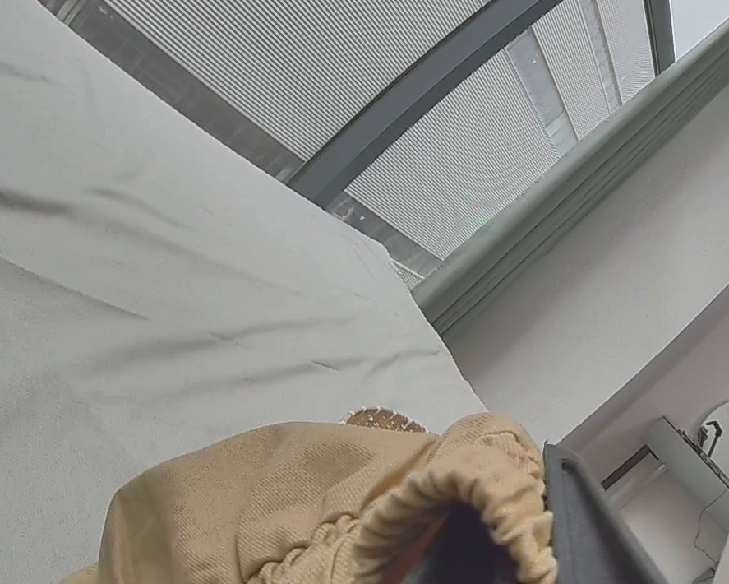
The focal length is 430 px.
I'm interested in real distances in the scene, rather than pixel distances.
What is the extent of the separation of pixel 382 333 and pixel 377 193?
667mm

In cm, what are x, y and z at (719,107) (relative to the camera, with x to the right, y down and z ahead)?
(185.8, -99.4, 160.4)

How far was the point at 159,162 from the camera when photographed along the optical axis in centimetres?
81.6

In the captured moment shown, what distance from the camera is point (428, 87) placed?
1.27 m

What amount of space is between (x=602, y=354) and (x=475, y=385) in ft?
2.12

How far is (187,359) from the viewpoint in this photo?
1.842 ft

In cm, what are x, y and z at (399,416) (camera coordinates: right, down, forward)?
(4.7, 19.5, 67.5)

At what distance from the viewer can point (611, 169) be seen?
68.51 inches

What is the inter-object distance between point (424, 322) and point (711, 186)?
1.60 metres

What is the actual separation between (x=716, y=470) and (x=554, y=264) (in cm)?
139.0

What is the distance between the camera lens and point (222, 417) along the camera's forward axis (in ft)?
1.77

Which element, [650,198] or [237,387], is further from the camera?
[650,198]

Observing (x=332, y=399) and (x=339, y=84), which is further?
(x=339, y=84)

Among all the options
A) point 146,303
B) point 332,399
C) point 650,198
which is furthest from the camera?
point 650,198

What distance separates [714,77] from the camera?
4.940 feet

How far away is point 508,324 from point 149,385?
72.45 inches

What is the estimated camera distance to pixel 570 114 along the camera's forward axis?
160.1 centimetres

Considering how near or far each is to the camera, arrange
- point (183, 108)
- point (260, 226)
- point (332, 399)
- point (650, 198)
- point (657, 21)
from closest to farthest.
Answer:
point (332, 399) → point (260, 226) → point (183, 108) → point (657, 21) → point (650, 198)

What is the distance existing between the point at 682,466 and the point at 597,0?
2.24 m

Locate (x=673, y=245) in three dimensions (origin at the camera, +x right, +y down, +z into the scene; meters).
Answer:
(1.433, -0.192, 1.638)

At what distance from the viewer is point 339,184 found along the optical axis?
4.658 feet

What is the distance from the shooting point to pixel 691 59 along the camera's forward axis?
4.612ft

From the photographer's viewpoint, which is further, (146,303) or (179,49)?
(179,49)
